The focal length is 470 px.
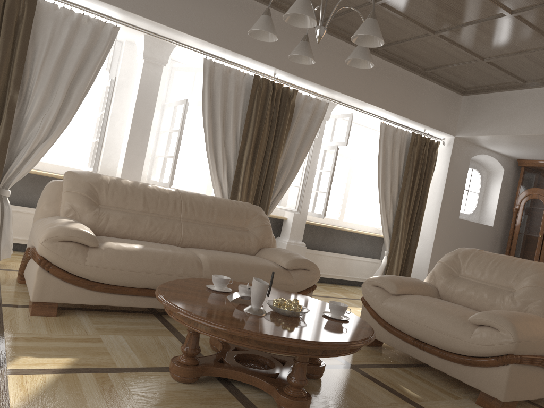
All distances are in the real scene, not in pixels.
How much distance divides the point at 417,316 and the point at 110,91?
327cm

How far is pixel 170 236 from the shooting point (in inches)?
145

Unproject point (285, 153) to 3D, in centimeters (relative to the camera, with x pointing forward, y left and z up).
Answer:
(516, -14, 56)

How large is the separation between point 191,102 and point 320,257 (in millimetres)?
2678

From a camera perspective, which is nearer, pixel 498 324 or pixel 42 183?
pixel 498 324

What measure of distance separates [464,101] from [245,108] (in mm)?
3200

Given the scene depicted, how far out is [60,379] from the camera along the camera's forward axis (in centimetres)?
204

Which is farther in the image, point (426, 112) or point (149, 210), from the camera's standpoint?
point (426, 112)

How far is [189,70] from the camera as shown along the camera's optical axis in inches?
203

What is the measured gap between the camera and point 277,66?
482 cm

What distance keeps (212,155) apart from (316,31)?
242 centimetres

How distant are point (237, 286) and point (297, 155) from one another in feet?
8.80

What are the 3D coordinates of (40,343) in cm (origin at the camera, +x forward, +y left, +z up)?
(240, 118, -71)

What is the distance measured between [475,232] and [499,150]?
1212mm

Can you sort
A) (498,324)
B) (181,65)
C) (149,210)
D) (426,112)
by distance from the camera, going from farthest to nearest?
(426,112)
(181,65)
(149,210)
(498,324)

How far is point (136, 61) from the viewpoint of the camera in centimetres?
497

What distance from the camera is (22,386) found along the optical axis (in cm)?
191

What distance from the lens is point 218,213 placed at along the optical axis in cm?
401

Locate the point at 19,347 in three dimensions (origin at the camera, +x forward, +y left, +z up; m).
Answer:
(2.30, 1.23, -0.70)

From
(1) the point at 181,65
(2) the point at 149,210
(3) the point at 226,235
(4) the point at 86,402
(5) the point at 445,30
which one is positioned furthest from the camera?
(1) the point at 181,65

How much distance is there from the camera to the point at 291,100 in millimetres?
5051

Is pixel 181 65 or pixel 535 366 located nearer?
pixel 535 366

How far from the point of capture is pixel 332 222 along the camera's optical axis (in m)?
6.68
